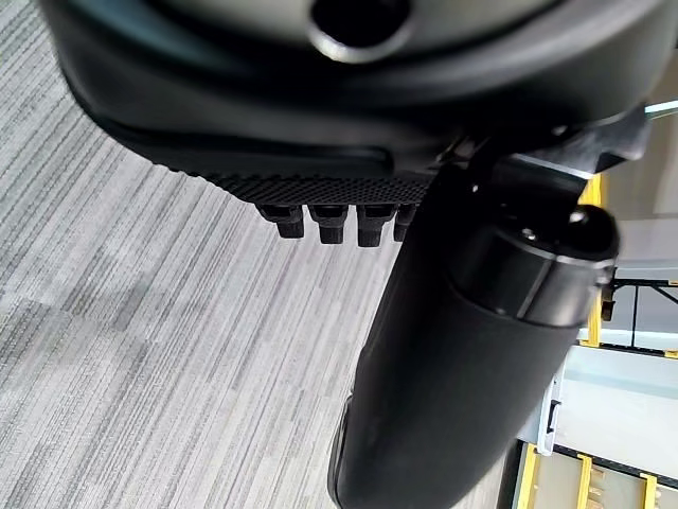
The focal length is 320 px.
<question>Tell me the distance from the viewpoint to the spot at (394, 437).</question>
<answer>3.0 inches</answer>
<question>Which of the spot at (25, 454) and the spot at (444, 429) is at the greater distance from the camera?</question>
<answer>The spot at (25, 454)</answer>
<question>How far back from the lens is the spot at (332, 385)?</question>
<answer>37.8 inches</answer>
